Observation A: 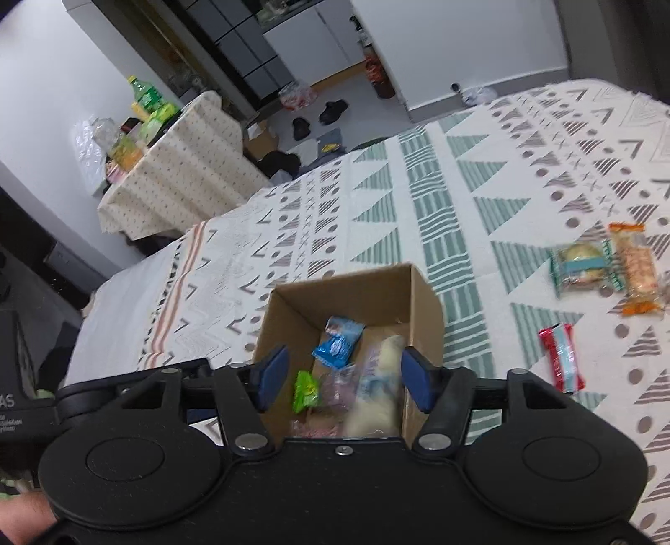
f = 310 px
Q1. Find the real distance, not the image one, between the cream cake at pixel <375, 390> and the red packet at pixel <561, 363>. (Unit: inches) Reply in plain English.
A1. Measured in 3D, the distance from the cream cake at pixel <375, 390> to the red packet at pixel <561, 363> is 6.5in.

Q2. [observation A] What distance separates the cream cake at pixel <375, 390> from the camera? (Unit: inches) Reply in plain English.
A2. Seen from the camera, the cream cake at pixel <375, 390> lies at a depth of 9.4in.

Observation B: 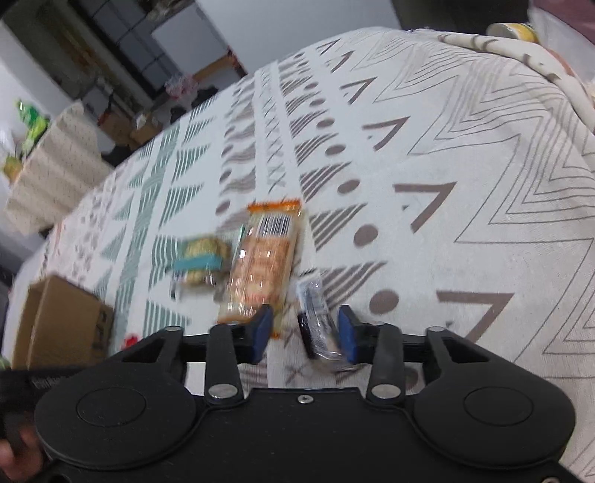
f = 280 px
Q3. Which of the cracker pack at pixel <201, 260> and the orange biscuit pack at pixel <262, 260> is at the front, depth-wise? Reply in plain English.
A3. In this photo, of the cracker pack at pixel <201, 260> and the orange biscuit pack at pixel <262, 260>, the one closer to the camera is the orange biscuit pack.

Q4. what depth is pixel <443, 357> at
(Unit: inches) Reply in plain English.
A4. The distance from the camera to pixel <443, 357> is 2.7in.

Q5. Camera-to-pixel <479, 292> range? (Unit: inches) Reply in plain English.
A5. Pixel <479, 292> appears at a camera distance of 5.0in.

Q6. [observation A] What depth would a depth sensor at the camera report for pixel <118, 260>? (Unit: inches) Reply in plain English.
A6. From the lens, pixel <118, 260> is about 56.2in away.

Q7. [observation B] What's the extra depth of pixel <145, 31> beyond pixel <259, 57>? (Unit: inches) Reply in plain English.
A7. The distance from the camera to pixel <145, 31> exceeds that to pixel <259, 57> by 30.4in.

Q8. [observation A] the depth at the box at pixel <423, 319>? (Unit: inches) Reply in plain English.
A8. The box at pixel <423, 319> lies at roughly 9.3in from the camera.

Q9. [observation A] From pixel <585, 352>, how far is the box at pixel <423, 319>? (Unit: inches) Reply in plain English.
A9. The actual distance between pixel <585, 352> and the box at pixel <423, 319> is close to 6.4in.

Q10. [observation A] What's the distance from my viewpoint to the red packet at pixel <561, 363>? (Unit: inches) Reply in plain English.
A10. The depth at the red packet at pixel <561, 363> is 8.3in.

